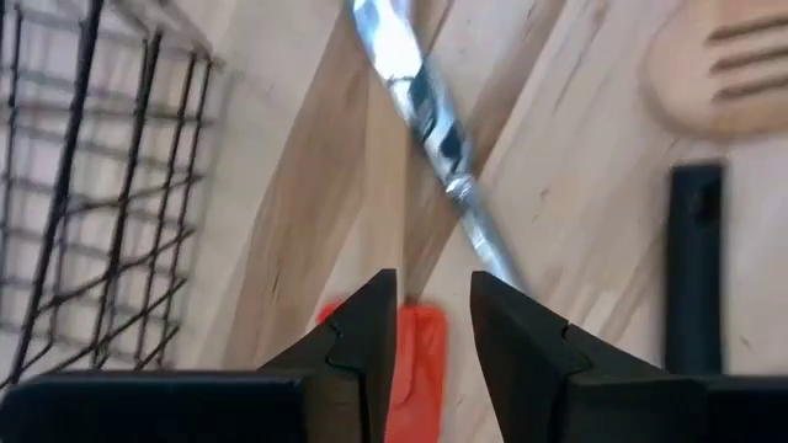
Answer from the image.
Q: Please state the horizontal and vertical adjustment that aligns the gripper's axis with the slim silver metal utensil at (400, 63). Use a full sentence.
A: The sideways and vertical offset from the gripper's axis to the slim silver metal utensil at (400, 63) is 0.9 cm left and 6.2 cm up.
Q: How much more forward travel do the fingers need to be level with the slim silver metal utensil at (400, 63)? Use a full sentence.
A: Ignoring sideways offset, the slim silver metal utensil at (400, 63) is ahead of the fingertips along the gripper's pointing direction by 9.2 cm.
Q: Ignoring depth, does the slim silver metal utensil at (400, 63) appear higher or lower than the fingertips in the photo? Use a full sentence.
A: The slim silver metal utensil at (400, 63) is higher in the photo.
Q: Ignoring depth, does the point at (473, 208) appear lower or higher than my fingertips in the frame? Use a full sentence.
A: In the frame, the point at (473, 208) appears higher than the fingertips.
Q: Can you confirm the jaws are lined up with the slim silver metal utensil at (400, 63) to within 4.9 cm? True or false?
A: false
